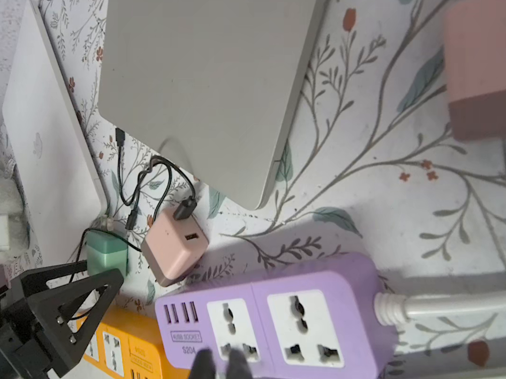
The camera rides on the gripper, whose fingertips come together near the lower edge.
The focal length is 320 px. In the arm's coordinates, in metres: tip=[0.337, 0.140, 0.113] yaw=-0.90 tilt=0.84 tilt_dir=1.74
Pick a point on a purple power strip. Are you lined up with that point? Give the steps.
Purple power strip: pixel (294, 314)
Spot straight below the gripper: (331, 297)
Error right in the image ~ -0.018 m
Error up in the image ~ -0.014 m
Image right, in the arm's axes = (cos(yaw), sin(yaw)) = (cos(-0.90), sin(-0.90)) = (0.622, -0.783)
Image up, in the arm's axes = (-sin(yaw), cos(yaw)) = (0.783, 0.622)
Move = error right * image right + error up * image up = -0.018 * (0.622, -0.783) + (-0.014) * (0.783, 0.622) = (-0.022, 0.005) m
New position = tip + move = (0.337, 0.140) + (-0.022, 0.005) = (0.315, 0.145) m
Distance to move = sqrt((-0.022)**2 + 0.005**2) = 0.023 m
Lined up (within 0.02 m)? 0.023 >= 0.02, so no
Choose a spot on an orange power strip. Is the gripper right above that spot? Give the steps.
Orange power strip: pixel (124, 351)
Spot straight below the gripper: (331, 297)
Error right in the image ~ -0.188 m
Error up in the image ~ -0.104 m
Image right, in the arm's axes = (cos(yaw), sin(yaw)) = (cos(-0.90), sin(-0.90)) = (0.622, -0.783)
Image up, in the arm's axes = (-sin(yaw), cos(yaw)) = (0.783, 0.622)
Move = error right * image right + error up * image up = -0.188 * (0.622, -0.783) + (-0.104) * (0.783, 0.622) = (-0.198, 0.083) m
New position = tip + move = (0.337, 0.140) + (-0.198, 0.083) = (0.139, 0.223) m
Distance to move = sqrt((-0.198)**2 + 0.083**2) = 0.215 m
Lined up (within 0.02 m)? 0.215 >= 0.02, so no
